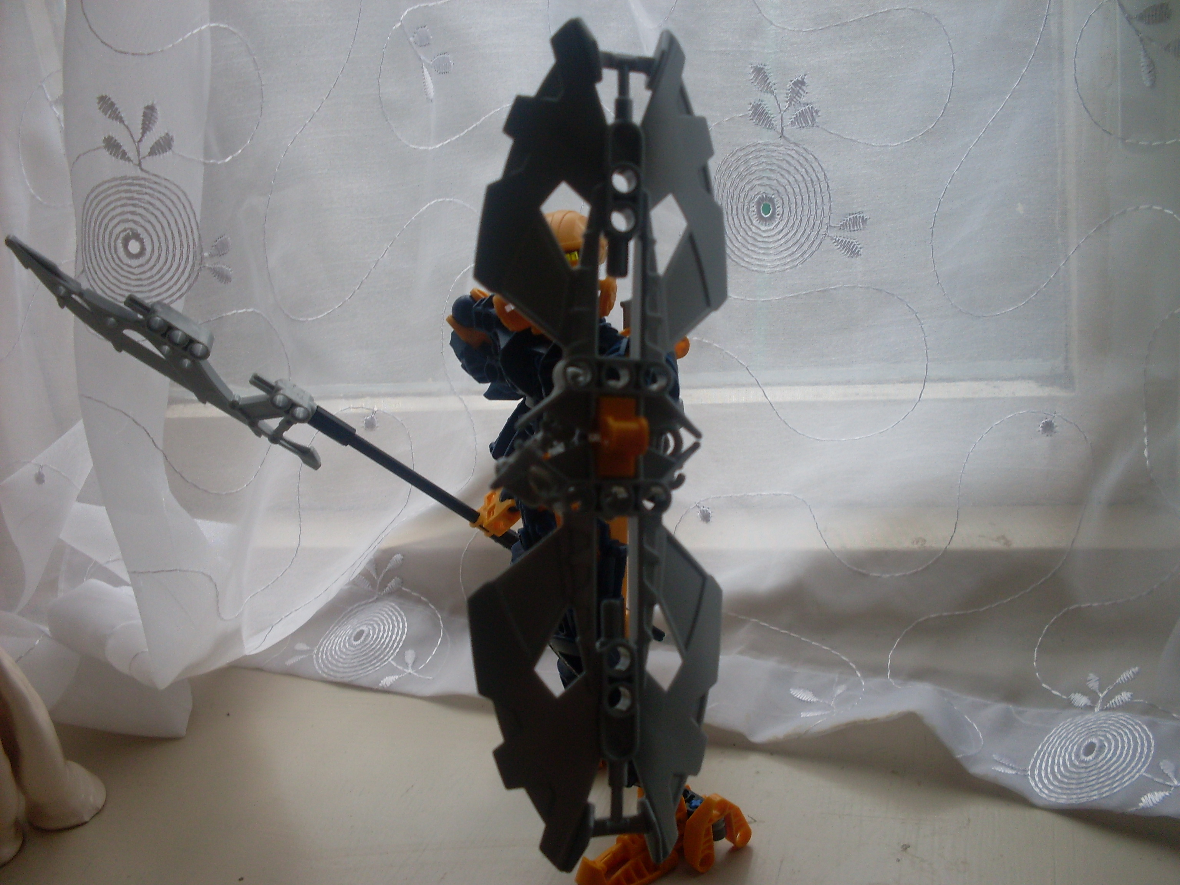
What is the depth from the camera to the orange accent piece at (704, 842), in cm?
46.8
